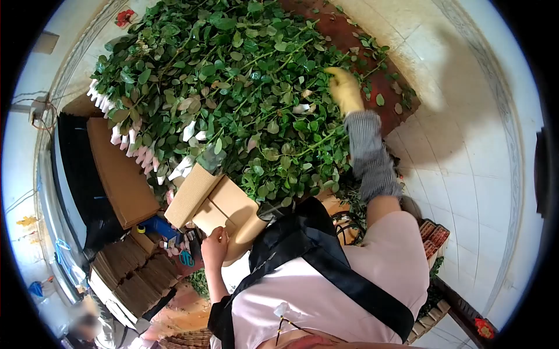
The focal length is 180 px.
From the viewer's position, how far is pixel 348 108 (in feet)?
1.27

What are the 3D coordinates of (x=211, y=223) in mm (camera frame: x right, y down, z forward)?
(-215, 168, 557)

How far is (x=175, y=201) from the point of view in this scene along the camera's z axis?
468 millimetres

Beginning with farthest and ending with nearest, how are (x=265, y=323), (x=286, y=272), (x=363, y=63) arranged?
(x=363, y=63), (x=286, y=272), (x=265, y=323)

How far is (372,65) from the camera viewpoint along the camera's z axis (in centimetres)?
57.4

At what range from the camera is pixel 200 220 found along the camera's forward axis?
0.57 metres

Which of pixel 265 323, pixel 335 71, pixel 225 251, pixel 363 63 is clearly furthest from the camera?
pixel 363 63

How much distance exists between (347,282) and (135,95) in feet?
2.25

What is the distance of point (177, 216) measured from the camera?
1.561 feet

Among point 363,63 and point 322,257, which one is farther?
point 363,63

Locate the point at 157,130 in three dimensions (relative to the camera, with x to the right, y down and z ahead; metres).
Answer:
(-0.415, -0.150, 0.517)

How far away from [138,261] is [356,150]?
903 millimetres

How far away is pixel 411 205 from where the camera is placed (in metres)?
1.28

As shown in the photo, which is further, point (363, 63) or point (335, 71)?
point (363, 63)

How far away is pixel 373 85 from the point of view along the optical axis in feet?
1.91

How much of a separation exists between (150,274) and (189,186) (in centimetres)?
49.3

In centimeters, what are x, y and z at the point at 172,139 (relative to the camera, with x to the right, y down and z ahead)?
(-35.7, -11.4, 53.8)

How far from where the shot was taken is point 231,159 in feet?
1.96

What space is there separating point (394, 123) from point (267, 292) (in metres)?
0.73

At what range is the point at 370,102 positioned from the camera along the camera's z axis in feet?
1.96

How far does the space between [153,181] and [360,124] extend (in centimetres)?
78.9

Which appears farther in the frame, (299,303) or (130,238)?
(130,238)

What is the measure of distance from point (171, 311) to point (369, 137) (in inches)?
115.62
